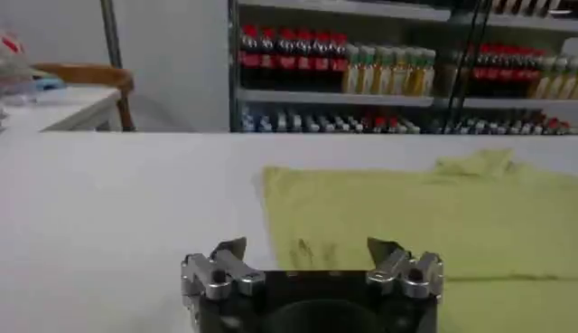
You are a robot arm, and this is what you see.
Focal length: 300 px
Prompt: Could you check which is nearer to the camera, the shirt located at 433,218 or the spot at 23,279?
Response: The spot at 23,279.

Prompt: What's the depth of the spot at 151,110 in this frame? No need to be exact.
Response: Roughly 1.8 meters.

Prompt: What's the depth of the spot at 379,23 in this frame? No need to be exact.
Response: Roughly 1.5 meters.

Prompt: Say which is nearer to the lens: the spot at 339,19 or the spot at 480,258.
Response: The spot at 480,258.

Prompt: Could you work out the distance between the shirt located at 433,218 and the spot at 379,23? No need to be exact.
Response: Roughly 1.5 meters.

Prompt: How far off is the spot at 81,84 from whoever took this picture? No need to be exact.
Response: Roughly 1.4 meters.

Prompt: Estimate the camera's range to the spot at 186,78. No need to be exact.
Response: Roughly 1.7 meters.

